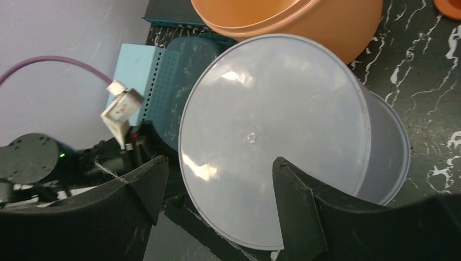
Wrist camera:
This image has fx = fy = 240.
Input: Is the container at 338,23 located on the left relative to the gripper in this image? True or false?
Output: false
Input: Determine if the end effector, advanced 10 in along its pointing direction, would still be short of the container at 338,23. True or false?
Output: false
